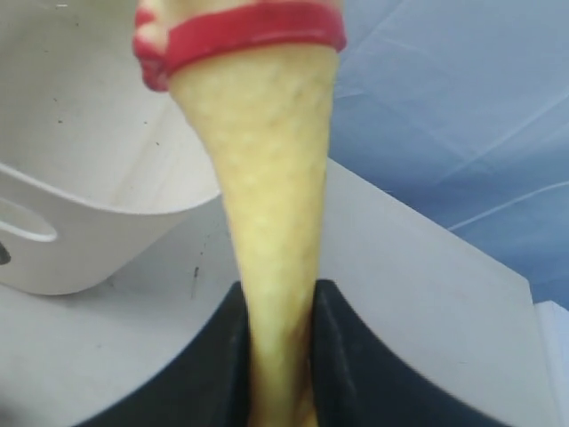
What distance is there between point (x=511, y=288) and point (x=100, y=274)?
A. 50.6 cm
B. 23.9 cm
A.

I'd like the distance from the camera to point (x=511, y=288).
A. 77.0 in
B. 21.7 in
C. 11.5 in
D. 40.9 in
B.

